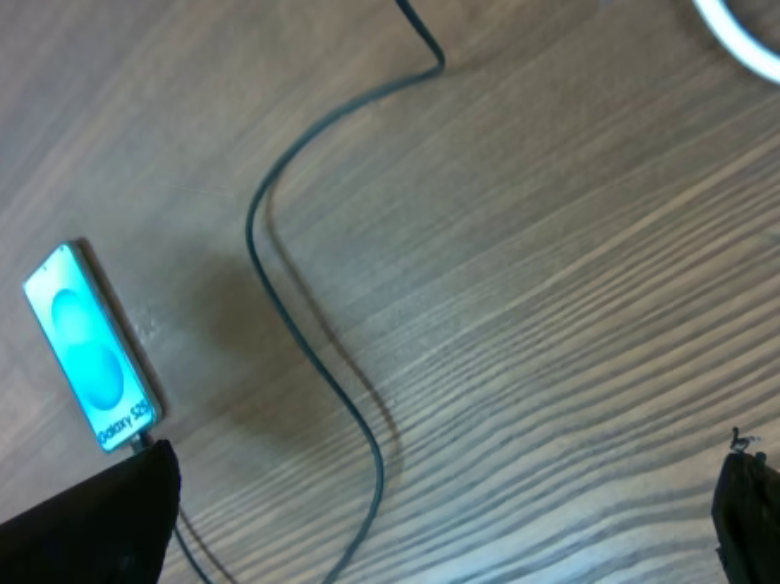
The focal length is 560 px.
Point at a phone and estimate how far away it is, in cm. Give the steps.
Pixel: (88, 344)
Edge pixels: (46, 259), (134, 434)
Size in the image = √((134 - 46)² + (434 - 259)²) = 196 px
Physical size ≈ 14.4 cm
Distance = focal length · physical size / size in the image = 560 · 14.4 / 196 = 41.1 cm
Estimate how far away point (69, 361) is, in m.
0.406
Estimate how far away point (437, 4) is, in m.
0.285
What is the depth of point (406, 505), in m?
0.322
